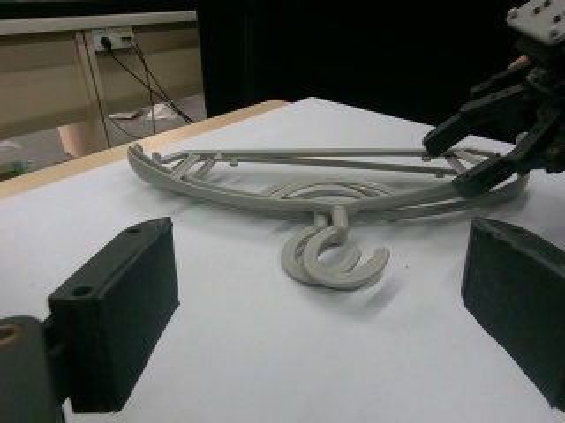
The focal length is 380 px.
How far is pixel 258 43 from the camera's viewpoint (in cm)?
139.4

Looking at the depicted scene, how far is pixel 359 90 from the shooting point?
1.149m

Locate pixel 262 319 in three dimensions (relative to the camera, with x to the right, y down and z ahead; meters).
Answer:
(-0.014, 0.075, 0.265)

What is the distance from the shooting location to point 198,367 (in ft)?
0.763

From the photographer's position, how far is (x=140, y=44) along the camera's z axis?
1.542 m

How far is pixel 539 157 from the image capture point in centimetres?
27.3

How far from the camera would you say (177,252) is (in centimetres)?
33.0

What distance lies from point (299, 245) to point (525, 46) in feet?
0.778

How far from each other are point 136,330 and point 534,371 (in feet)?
0.266

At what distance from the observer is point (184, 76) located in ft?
5.674

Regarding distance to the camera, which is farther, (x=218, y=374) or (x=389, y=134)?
(x=389, y=134)

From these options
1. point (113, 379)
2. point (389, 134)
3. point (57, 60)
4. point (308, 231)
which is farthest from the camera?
point (57, 60)

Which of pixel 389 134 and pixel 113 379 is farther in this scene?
pixel 389 134

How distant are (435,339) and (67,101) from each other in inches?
64.94

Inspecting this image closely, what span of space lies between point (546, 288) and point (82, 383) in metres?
0.089

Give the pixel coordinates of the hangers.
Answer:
[269,198]

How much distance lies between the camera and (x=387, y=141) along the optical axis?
1.793 ft

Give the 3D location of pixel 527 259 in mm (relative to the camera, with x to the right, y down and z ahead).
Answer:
(51, 10, 79)
